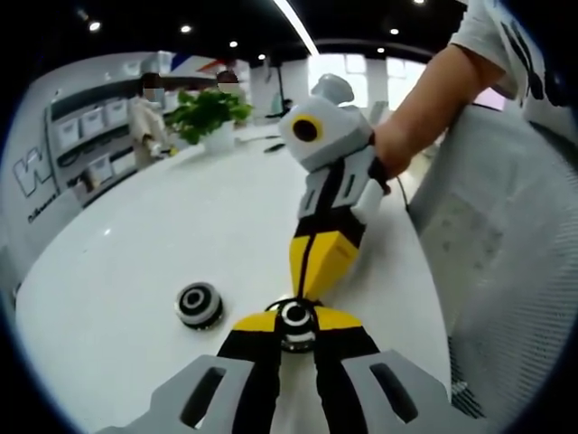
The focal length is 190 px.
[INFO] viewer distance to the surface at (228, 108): 62.1cm.
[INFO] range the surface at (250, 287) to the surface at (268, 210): 13.9cm.
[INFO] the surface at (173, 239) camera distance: 23.9cm.
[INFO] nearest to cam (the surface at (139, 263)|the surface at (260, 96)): The surface at (139, 263).
